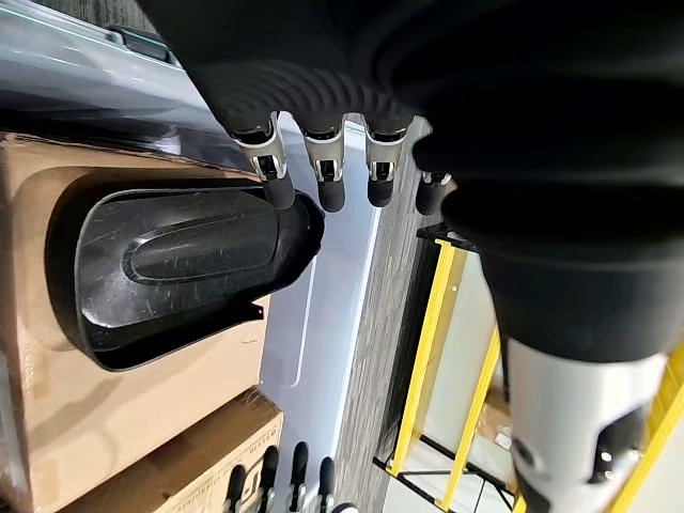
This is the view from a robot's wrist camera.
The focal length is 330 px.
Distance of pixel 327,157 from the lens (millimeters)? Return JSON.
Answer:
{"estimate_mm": 152}
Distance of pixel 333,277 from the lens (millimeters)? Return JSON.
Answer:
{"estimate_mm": 454}
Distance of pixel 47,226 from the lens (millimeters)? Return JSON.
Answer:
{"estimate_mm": 215}
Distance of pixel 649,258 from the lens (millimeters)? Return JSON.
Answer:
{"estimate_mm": 47}
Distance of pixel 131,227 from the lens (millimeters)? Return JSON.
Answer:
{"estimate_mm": 274}
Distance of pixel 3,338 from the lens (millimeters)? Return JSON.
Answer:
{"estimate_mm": 218}
